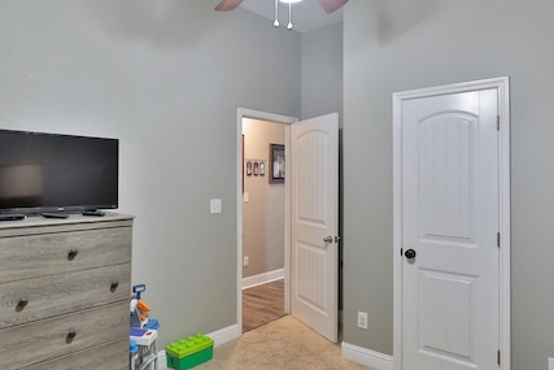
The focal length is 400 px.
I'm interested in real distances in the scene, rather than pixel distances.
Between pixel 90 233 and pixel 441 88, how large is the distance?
2.44 metres

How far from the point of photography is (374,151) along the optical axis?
3197 mm

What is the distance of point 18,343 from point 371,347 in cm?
245

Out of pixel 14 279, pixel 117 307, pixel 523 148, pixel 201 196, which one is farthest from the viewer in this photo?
pixel 201 196

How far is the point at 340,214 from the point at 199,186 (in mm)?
1439

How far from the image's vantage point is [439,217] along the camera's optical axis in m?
2.91

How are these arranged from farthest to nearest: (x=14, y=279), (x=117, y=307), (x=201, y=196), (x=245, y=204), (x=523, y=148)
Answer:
(x=245, y=204) > (x=201, y=196) > (x=523, y=148) > (x=117, y=307) > (x=14, y=279)

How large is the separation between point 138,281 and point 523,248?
2524 millimetres

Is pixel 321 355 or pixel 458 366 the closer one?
pixel 458 366

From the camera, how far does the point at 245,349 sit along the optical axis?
337 cm

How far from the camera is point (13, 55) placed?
2.15m

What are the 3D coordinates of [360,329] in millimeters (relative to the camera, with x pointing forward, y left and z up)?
(3262, -643, -1140)

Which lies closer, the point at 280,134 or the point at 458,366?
the point at 458,366

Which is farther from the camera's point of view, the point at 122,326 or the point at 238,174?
the point at 238,174

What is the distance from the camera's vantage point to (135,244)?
9.17 ft

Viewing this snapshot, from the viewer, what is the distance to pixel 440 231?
2.90 meters

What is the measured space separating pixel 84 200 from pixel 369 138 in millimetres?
2128

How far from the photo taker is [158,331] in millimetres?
2985

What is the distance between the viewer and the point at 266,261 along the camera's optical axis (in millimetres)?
5626

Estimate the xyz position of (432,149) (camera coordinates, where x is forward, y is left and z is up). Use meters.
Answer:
(2.93, -1.07, 0.24)

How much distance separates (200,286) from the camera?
3.30 metres

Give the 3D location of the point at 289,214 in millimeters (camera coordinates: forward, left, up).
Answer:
(4233, -122, -313)

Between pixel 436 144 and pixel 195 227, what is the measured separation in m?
1.91
